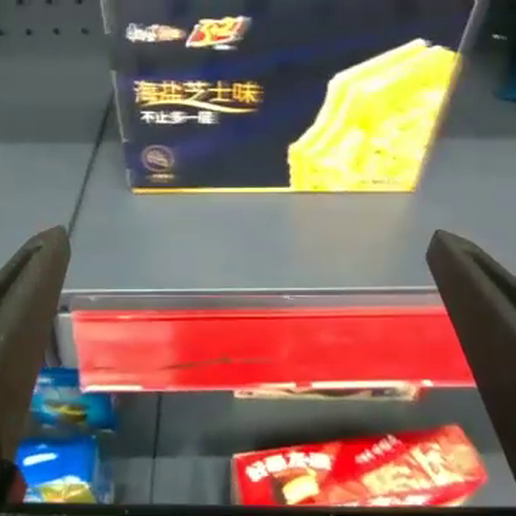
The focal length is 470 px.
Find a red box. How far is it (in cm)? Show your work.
Location: (364, 466)
Opposite edges: (234, 494), (482, 460)
Span in pixels = sqrt((482 - 234)**2 + (494 - 460)**2) = 250 px
Actual span ~ 26.0 cm
Depth = focal length * actual span / span in pixels = 470 * 26.0 / 250 = 48.9 cm
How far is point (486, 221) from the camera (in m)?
0.265
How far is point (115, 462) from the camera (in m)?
0.597
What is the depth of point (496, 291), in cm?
9.9
